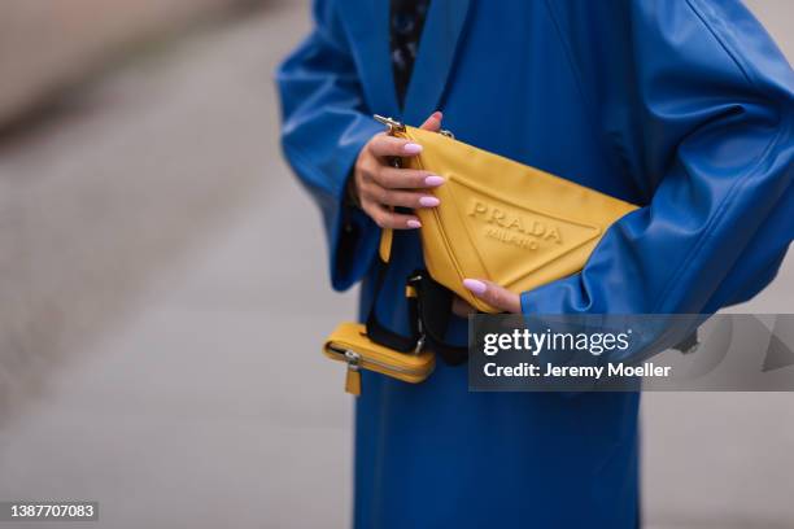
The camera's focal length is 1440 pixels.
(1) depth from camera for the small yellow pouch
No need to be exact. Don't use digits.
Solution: one hundred nineteen centimetres
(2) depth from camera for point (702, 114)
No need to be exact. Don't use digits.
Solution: one hundred five centimetres
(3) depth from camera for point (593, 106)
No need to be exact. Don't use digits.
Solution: one hundred twelve centimetres
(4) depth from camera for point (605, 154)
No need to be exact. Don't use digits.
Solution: one hundred fifteen centimetres
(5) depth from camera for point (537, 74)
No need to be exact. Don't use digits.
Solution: one hundred twelve centimetres
